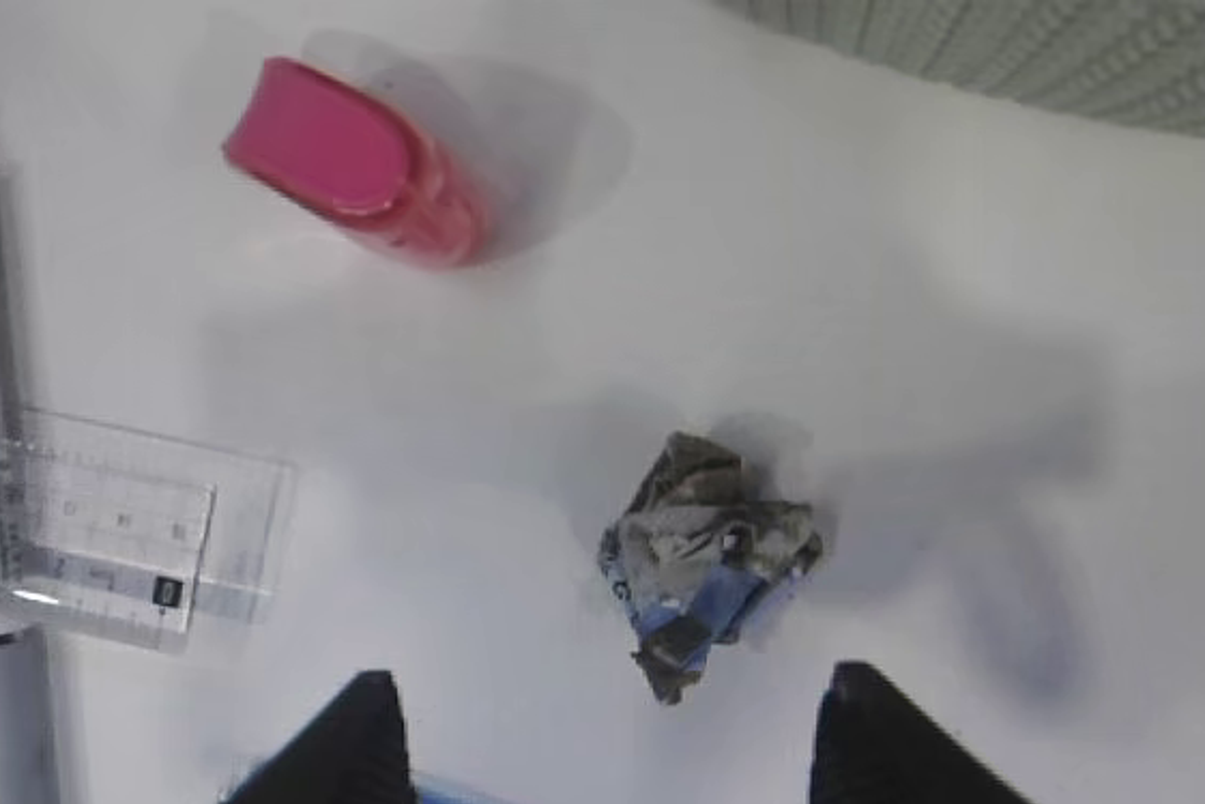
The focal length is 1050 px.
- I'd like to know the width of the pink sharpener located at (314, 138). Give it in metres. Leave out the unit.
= 0.018
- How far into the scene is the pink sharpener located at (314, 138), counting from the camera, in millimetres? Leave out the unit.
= 155
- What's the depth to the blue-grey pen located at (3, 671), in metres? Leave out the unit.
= 0.189
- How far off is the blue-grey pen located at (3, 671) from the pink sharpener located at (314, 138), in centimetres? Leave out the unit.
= 11.2
